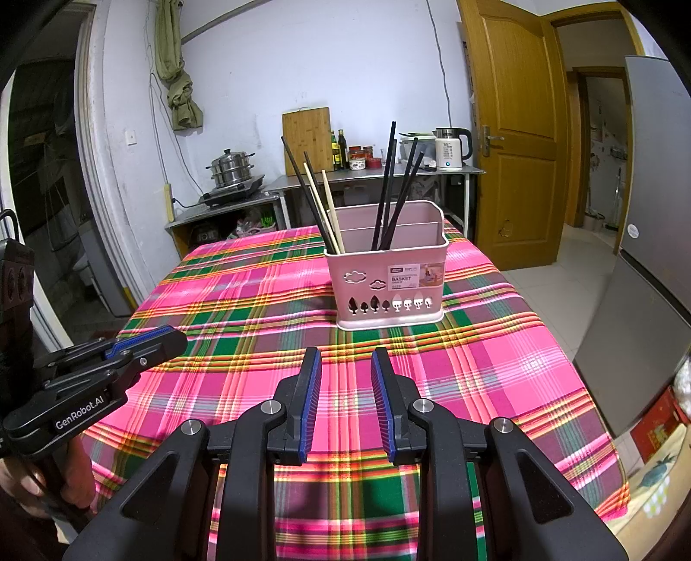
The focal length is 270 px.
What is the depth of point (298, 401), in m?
0.085
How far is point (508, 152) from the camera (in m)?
1.215
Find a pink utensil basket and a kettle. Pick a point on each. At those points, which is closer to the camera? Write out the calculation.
Pink utensil basket: at (394, 287), depth ≈ 32.2 cm
Kettle: at (449, 149), depth ≈ 116.3 cm
Comparison: 32.2 < 116.3
Closer: pink utensil basket
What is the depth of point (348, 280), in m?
0.321
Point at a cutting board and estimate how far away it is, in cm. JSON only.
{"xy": [308, 127], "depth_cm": 145.9}
